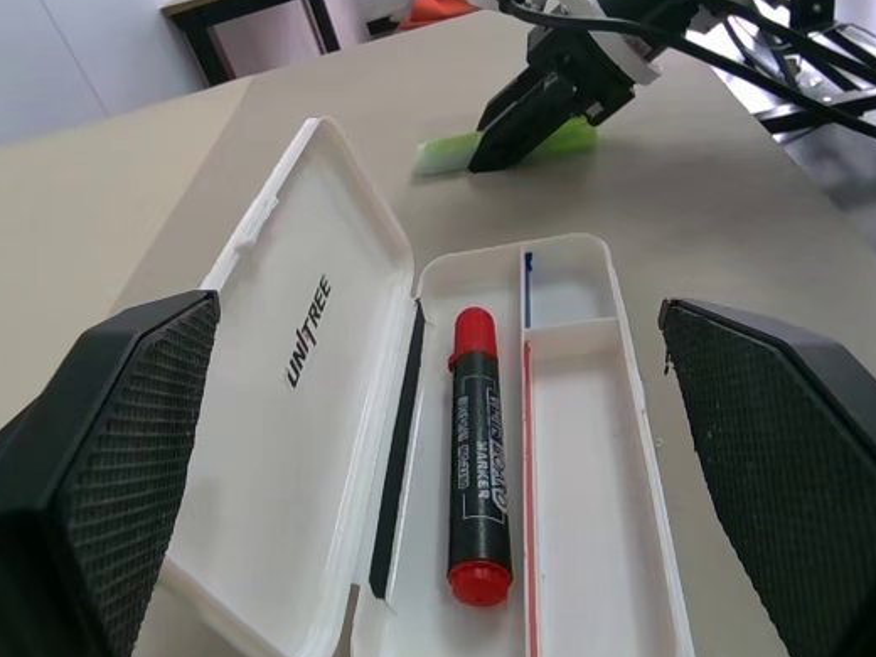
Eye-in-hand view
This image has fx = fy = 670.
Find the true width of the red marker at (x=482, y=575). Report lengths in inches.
0.7 in
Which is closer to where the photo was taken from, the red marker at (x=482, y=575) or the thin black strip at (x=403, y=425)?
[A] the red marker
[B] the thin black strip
A
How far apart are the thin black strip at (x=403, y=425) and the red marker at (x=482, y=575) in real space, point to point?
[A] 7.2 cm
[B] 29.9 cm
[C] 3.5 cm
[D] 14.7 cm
A
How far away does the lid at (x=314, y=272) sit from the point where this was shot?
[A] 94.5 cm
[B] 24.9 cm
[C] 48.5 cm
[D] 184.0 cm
B
